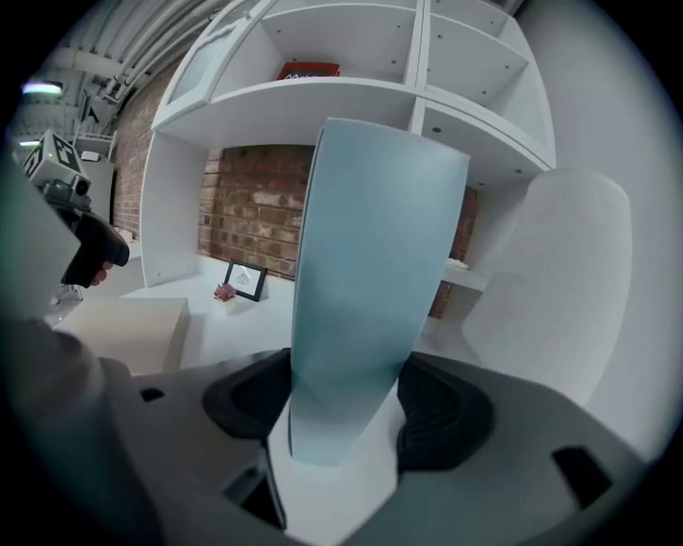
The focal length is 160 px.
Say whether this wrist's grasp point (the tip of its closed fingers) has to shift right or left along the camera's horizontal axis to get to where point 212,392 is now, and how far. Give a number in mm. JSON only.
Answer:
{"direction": "left", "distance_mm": 35}

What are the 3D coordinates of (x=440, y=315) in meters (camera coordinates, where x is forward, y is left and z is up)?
(0.479, -0.315, -0.141)

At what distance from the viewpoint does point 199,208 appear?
550 millimetres

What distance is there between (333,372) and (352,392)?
2.1cm

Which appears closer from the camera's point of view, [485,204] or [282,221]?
[485,204]

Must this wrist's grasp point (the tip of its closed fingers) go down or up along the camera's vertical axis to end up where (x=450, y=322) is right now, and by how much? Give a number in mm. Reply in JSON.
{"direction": "down", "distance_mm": 90}

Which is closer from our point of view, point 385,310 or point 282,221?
point 385,310

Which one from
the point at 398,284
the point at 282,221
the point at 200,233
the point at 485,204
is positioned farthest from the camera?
the point at 200,233

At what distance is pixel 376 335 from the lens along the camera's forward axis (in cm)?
6.6

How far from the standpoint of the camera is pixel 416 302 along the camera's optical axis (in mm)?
62

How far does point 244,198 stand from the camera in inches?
20.97

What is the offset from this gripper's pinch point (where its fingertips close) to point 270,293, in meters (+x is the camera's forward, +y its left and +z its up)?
(0.411, 0.245, -0.020)

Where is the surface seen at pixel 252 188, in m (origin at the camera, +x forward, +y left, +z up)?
(0.519, 0.348, 0.317)

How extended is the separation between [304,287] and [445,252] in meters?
0.057

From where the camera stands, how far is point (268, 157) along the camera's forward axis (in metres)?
0.482

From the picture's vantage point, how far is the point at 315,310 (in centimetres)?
6.3

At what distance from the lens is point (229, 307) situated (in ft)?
1.261

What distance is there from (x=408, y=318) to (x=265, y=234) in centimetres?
60.9

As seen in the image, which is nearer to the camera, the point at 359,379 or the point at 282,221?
the point at 359,379

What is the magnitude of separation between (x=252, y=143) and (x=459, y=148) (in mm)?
583

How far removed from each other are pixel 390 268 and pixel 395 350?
0.040m

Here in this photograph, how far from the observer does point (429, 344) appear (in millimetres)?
425

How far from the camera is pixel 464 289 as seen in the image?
1.255 ft

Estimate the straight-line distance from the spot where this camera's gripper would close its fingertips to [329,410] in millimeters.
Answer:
42

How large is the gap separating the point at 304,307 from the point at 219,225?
30.05 inches

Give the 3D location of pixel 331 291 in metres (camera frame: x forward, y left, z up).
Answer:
(0.061, 0.005, -0.007)

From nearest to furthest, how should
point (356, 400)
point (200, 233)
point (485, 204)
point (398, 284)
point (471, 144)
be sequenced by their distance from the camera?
point (398, 284)
point (356, 400)
point (471, 144)
point (485, 204)
point (200, 233)
